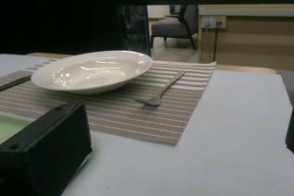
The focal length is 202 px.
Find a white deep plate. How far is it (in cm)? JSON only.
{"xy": [92, 70], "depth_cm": 42.7}
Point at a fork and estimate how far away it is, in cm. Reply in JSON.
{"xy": [154, 102], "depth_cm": 31.6}
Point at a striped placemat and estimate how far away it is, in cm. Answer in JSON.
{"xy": [130, 111], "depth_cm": 29.8}
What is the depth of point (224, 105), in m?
0.303
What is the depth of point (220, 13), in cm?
139.9
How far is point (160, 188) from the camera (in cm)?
17.9
